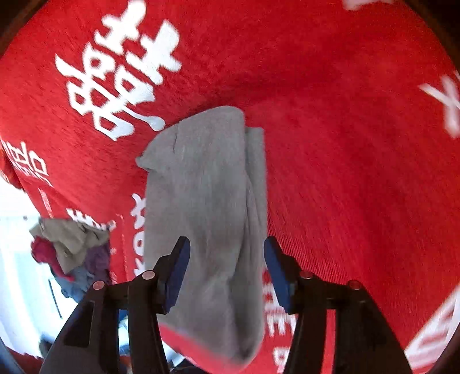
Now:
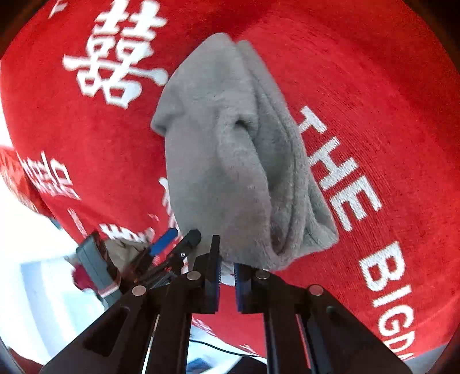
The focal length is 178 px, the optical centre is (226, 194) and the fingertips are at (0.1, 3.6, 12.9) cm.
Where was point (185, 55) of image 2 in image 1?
[191, 112]
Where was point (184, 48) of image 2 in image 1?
[191, 105]
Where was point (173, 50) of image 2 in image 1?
[178, 104]
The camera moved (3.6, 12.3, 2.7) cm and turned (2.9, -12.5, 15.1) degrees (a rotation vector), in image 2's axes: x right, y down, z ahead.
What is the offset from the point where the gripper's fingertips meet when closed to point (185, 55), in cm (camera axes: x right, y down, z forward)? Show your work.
Match in image 1: (191, 112)
Lens distortion: too large to triangulate
Depth ~ 20.3 cm
Right of the camera ~ -6.2 cm
Down from the camera ~ -21.1 cm
Offset = (right, down, depth) - fingertips = (-6.2, -21.1, 20.3) - (0.1, 3.6, 12.9) = (-6.3, -24.7, 7.4) cm
Is that point where the fingertips would close? no
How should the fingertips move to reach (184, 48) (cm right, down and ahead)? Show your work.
Match in image 1: (191, 105)
Lens distortion: too large to triangulate
Depth ~ 19.1 cm
Right of the camera ~ -6.2 cm
Down from the camera ~ -21.6 cm
Offset = (right, down, depth) - fingertips = (-6.2, -21.6, 19.1) - (0.1, 3.6, 12.9) = (-6.3, -25.2, 6.2) cm
Is that point where the fingertips would close? no
